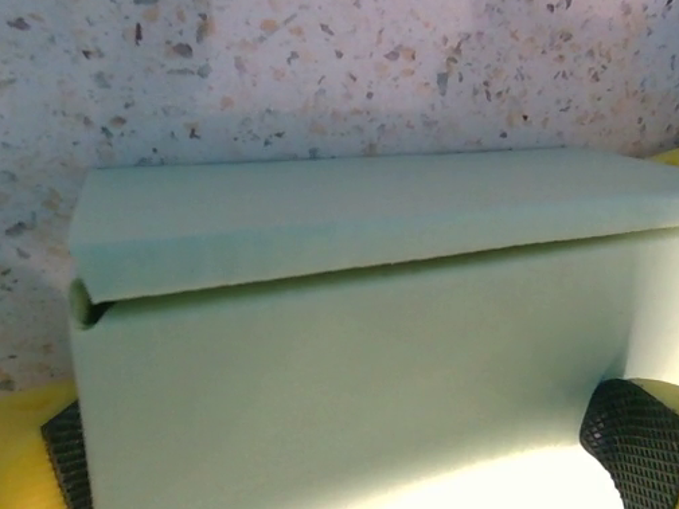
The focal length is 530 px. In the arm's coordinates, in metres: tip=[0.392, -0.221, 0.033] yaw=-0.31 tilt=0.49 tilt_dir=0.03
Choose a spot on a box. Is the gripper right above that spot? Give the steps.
Box: at (358, 344)
Spot straight below the gripper: (367, 404)
Error right in the picture ~ -0.009 m
Error up in the picture ~ 0.024 m
Picture right, in the arm's axes = (cos(yaw), sin(yaw)) = (cos(-0.31), sin(-0.31)) = (0.952, -0.305)
Picture up, in the arm's axes = (-sin(yaw), cos(yaw)) = (0.305, 0.952)
Move = error right * picture right + error up * picture up = -0.009 * (0.952, -0.305) + 0.024 * (0.305, 0.952) = (-0.001, 0.026) m
Goal = tip + move = (0.392, -0.221) + (-0.001, 0.026) = (0.391, -0.195) m
Length of the move = sqrt((-0.001)**2 + 0.026**2) = 0.026 m
Lined up (within 0.02 m)? 0.026 >= 0.02, so no
